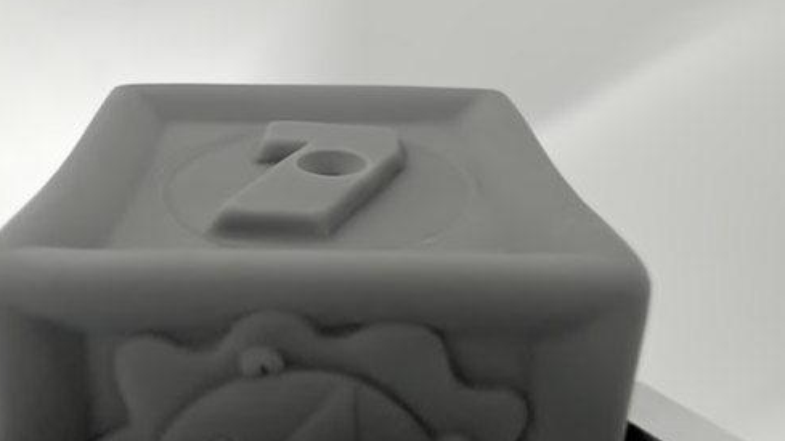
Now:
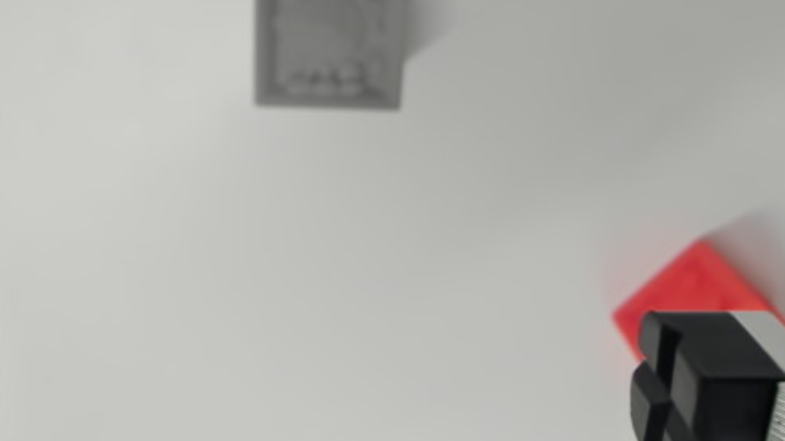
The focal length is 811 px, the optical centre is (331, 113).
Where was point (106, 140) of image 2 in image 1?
out of view
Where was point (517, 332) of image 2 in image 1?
out of view
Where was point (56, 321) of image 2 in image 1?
out of view
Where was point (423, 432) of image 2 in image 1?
out of view
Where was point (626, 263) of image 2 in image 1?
out of view
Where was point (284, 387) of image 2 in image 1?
out of view
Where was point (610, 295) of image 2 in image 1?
out of view
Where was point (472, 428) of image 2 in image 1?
out of view
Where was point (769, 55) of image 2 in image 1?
out of view
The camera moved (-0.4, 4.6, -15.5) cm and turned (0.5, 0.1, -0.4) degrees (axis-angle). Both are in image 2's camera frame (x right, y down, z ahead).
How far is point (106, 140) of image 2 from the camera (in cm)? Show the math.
Match in image 1: out of view, so can't triangulate
Estimated depth ≈ 35.7 cm
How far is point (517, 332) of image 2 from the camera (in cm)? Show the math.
Match in image 1: out of view, so can't triangulate
Estimated depth ≈ 38.3 cm
